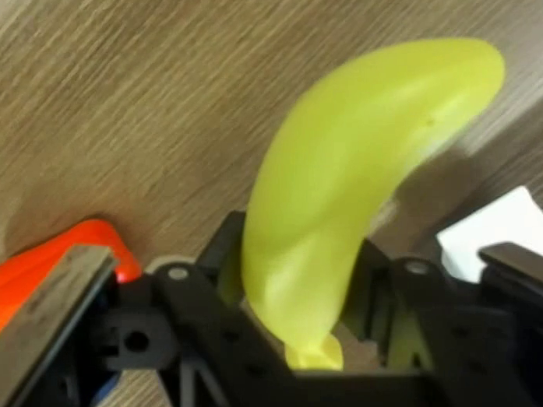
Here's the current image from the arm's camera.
distance camera to pixel (206, 316):
0.109 metres.
nearer of pixel (374, 74) and pixel (22, 264):
Pixel (374, 74).
less depth (pixel (467, 384) vs pixel (343, 315)):
Pixel (467, 384).
camera depth of pixel (491, 142):
0.262 metres.
real distance pixel (343, 315) to pixel (22, 264):
0.148 metres.
